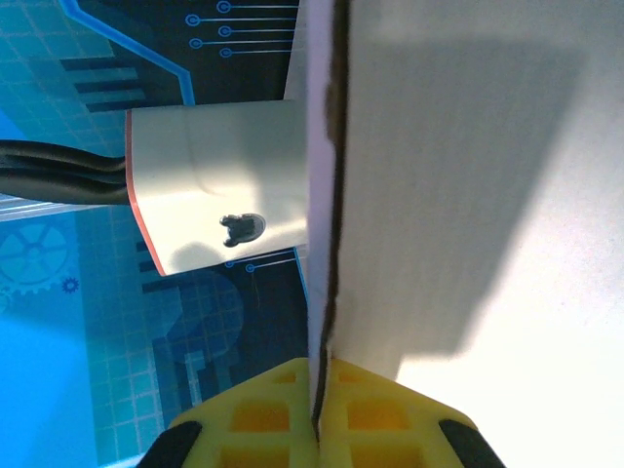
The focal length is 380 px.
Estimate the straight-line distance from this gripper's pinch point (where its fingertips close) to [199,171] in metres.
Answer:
0.255

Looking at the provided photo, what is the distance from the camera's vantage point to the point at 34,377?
649 mm

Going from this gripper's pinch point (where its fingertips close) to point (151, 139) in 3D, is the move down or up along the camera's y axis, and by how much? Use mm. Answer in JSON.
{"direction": "up", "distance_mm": 118}

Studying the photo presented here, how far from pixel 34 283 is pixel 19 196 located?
0.471 metres

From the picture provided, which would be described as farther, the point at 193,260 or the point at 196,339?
the point at 196,339

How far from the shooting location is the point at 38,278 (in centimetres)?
69.9

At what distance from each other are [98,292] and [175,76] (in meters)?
0.426

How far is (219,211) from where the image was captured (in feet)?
1.075

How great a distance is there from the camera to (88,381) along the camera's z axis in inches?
26.12

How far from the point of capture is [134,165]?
11.91 inches

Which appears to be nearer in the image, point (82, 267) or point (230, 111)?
point (230, 111)

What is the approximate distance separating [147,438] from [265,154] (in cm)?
58.3

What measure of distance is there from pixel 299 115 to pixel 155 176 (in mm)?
146

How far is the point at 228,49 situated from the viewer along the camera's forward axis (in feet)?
1.707

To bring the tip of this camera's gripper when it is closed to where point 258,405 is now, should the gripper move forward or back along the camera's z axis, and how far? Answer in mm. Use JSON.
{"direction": "back", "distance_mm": 22}

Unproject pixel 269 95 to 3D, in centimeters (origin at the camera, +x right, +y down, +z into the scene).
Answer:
(-7.3, -23.8, 63.4)

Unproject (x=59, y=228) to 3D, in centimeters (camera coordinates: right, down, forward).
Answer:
(-49.2, -1.8, 73.4)

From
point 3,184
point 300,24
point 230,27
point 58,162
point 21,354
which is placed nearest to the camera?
point 3,184

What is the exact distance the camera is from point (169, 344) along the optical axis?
2.318ft

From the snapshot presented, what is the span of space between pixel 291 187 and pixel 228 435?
0.935 ft

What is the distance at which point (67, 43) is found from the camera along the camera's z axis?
0.458m

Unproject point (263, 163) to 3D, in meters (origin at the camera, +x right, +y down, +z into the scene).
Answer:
(-0.043, -0.064, 0.330)

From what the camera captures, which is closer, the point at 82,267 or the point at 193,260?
the point at 193,260

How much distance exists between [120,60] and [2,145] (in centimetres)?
23.7

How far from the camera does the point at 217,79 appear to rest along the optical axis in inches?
22.56

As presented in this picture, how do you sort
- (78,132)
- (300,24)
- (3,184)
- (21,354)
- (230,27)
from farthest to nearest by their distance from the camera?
(21,354) > (78,132) > (230,27) > (300,24) > (3,184)

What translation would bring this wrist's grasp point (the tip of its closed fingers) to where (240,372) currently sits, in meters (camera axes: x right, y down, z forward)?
(-0.139, 0.219, 0.623)
